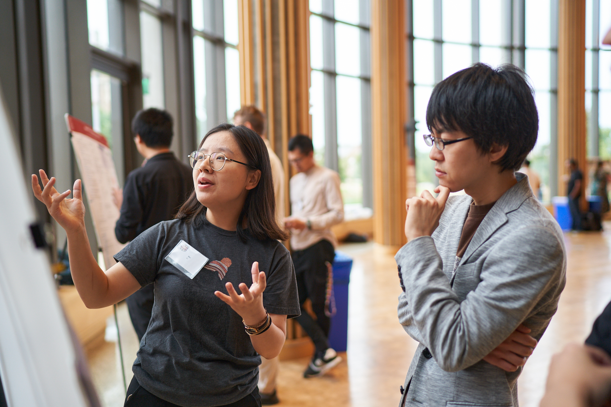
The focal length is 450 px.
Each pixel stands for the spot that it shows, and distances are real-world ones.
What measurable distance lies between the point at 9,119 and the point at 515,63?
13.8 metres

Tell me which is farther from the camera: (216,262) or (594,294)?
(594,294)

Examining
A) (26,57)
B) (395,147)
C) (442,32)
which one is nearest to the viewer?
(26,57)

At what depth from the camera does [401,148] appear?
8.69m

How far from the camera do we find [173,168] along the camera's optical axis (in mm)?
2672

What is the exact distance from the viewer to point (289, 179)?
150 inches

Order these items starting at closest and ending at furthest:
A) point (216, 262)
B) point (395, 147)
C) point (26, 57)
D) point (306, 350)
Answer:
point (216, 262), point (26, 57), point (306, 350), point (395, 147)

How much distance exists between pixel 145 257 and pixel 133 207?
137 cm

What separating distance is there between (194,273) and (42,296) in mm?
777

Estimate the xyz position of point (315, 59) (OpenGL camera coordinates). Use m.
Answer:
(0.21, 3.08, -9.62)

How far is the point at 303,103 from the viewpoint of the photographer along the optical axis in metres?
3.88

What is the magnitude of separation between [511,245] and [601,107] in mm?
15836

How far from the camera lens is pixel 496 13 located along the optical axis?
41.4 ft

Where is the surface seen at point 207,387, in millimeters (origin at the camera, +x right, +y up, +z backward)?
(-261, -491, -1194)

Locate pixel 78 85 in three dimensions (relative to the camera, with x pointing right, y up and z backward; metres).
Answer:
(-1.83, 0.95, -3.60)

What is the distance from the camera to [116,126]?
4691mm

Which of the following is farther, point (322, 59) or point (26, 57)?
point (322, 59)

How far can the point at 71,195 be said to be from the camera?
384cm

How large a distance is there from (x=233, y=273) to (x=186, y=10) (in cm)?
476

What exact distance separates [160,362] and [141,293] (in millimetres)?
1378

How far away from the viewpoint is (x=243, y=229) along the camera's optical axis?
136cm

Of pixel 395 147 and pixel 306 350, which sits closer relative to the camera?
pixel 306 350

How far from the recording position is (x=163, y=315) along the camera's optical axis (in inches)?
49.3
